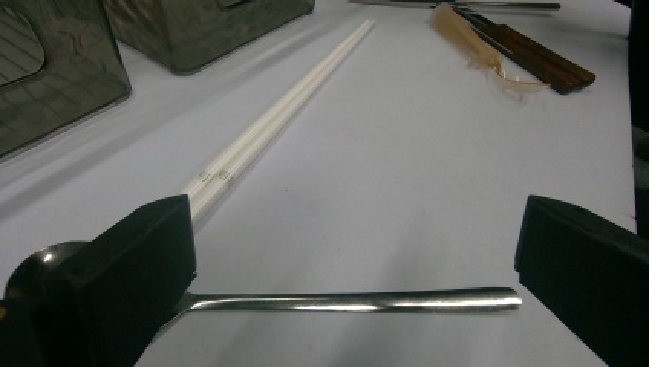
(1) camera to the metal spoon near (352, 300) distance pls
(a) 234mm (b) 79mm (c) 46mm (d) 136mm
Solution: d
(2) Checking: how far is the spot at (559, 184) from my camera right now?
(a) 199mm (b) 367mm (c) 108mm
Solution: a
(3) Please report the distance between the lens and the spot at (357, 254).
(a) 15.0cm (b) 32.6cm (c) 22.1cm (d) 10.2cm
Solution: a
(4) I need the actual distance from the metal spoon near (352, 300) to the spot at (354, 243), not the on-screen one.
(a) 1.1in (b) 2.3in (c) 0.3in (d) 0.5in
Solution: a
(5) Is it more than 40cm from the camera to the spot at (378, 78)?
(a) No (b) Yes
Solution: a
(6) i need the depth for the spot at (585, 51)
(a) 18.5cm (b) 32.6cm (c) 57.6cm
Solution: b
